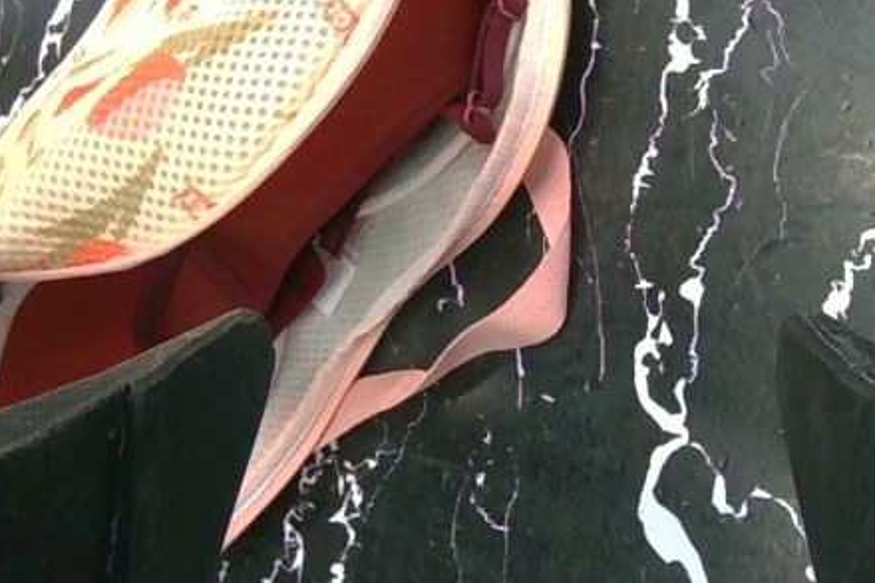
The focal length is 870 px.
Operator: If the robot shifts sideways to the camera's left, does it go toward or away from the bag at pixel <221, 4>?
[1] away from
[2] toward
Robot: [2]
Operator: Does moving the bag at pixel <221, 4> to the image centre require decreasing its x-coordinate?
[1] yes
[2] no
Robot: [2]
